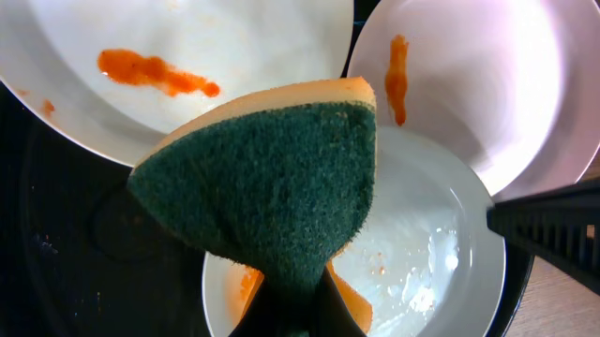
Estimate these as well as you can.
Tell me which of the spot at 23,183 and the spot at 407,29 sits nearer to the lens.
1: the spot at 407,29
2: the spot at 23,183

2

